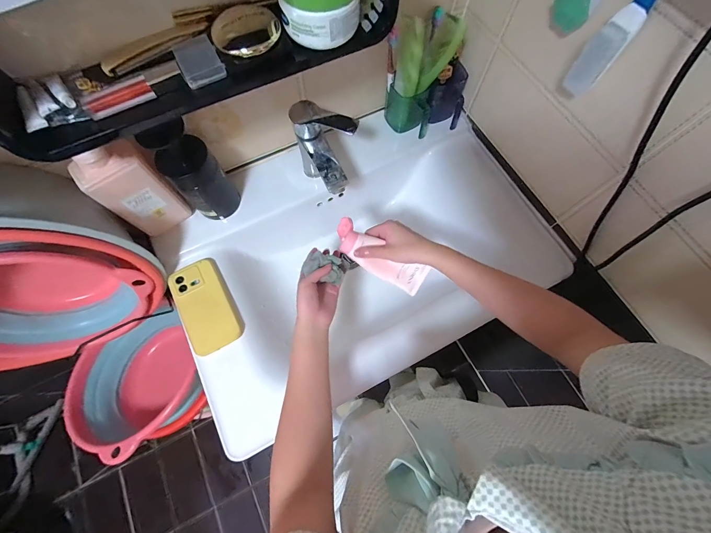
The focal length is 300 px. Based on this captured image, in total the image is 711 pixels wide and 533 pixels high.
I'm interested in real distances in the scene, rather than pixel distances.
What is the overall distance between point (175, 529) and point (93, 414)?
0.818 meters

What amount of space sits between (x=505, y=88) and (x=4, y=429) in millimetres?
2135

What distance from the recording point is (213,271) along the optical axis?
57.6cm

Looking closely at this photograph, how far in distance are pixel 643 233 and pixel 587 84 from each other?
0.234 m

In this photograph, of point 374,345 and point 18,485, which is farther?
point 18,485

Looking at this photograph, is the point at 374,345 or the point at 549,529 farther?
the point at 374,345

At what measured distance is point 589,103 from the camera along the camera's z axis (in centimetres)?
42.8

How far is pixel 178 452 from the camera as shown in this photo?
50.79 inches

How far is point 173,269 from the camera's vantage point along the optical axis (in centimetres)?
58.9

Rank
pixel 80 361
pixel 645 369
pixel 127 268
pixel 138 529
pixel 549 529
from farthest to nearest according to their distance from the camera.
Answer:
1. pixel 138 529
2. pixel 80 361
3. pixel 127 268
4. pixel 645 369
5. pixel 549 529

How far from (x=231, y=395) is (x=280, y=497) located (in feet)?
0.792

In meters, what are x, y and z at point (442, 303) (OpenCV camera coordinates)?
(0.166, 0.072, 0.581)

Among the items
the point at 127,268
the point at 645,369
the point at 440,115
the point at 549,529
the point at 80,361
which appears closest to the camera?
the point at 549,529

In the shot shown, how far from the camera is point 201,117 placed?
48.7 cm

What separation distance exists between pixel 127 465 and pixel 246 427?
1.306 m

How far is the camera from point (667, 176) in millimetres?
392

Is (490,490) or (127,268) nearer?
(490,490)

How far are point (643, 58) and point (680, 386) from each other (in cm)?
38.0

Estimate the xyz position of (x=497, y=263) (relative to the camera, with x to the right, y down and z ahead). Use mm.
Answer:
(305, -6, 649)

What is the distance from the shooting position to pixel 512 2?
47.0 centimetres

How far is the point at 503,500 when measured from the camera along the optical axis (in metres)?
0.192

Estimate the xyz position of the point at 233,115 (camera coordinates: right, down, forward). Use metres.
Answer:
(-0.209, -0.260, 0.518)

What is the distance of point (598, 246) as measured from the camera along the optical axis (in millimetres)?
527
